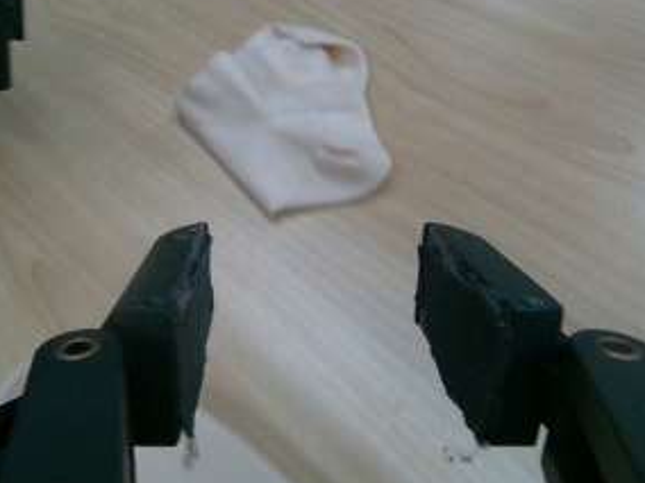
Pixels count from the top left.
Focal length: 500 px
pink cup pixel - Can't see any pink cup.
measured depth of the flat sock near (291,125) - 22.5cm.
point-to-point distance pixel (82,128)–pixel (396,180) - 16.6cm.
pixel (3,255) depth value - 21.0cm.
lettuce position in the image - Not in the image.
